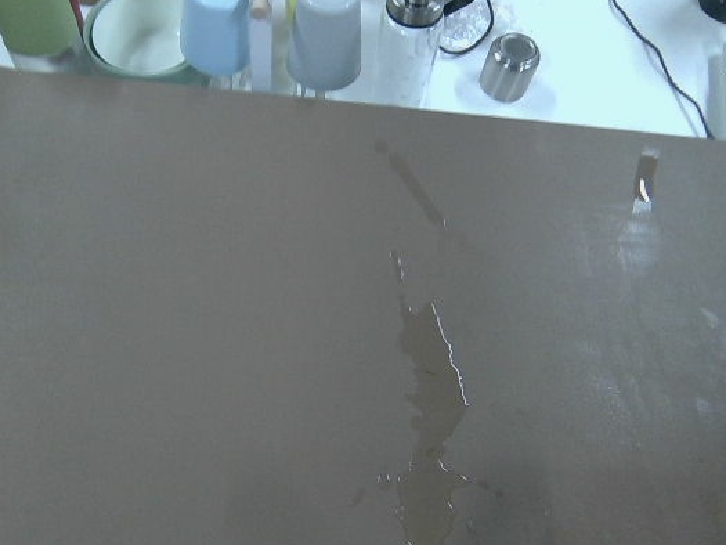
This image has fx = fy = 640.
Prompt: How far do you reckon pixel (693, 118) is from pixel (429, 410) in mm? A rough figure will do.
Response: 544 mm.

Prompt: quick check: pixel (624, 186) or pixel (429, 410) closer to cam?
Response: Pixel (429, 410).

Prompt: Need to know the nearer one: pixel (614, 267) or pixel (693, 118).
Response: Pixel (614, 267).

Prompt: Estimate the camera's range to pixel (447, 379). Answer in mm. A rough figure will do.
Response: 480 mm.

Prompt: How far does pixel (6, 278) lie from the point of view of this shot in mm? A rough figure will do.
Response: 477 mm.

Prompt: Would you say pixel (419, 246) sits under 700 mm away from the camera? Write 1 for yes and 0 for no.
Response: 1

